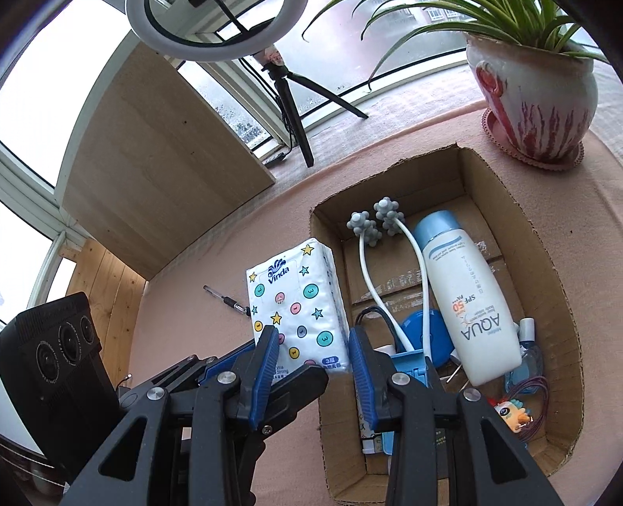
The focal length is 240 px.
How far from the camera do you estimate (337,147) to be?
15.26 inches

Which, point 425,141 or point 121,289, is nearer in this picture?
point 425,141

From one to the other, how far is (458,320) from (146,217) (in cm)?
61.6

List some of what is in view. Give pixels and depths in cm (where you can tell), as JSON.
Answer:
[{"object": "lotion bottle", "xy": [464, 295], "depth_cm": 13.2}, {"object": "pen", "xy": [227, 298], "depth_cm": 33.8}, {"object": "plant pot", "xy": [535, 96]}, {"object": "small clear bottle", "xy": [527, 350]}]

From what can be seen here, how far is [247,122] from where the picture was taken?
475mm

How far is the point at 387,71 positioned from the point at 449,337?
1.710 ft

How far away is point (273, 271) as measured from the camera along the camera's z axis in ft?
0.43

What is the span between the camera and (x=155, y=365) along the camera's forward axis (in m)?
0.41

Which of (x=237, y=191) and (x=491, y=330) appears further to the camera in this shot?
(x=237, y=191)

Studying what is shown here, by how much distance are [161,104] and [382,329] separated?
483mm

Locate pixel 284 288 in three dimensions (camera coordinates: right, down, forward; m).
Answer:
(-0.014, 0.018, 0.124)

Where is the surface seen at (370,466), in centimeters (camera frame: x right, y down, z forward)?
(4.9, 17.4, 13.6)

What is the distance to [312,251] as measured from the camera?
123 mm

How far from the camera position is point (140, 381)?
0.42 metres

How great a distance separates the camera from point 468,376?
0.11 metres

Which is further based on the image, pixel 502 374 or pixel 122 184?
pixel 122 184

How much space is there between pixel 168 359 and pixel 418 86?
730mm

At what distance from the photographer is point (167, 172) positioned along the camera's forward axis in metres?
0.41
